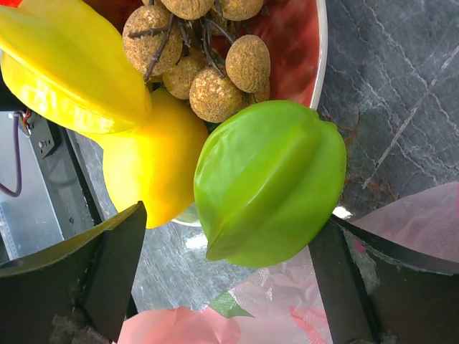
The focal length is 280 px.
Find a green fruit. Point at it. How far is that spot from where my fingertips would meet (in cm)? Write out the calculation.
Where the fingertips would meet: at (224, 212), depth ≈ 14.9 cm
Green fruit: at (268, 183), depth ≈ 10.2 cm
Ahead = object depth - fingertip depth = 10.2 - 14.9 = -4.7 cm
Right of the fingertips ≈ 1.7 cm
Down from the fingertips ≈ -1.7 cm
Straight-line distance = √(ahead² + right² + down²) = √((-4.7)² + 1.7² + (-1.7)²) = 5.3 cm
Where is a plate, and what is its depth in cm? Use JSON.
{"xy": [319, 43], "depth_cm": 12.1}
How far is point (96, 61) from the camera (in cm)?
12.3
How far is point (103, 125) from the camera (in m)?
0.132
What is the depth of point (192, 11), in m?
0.102
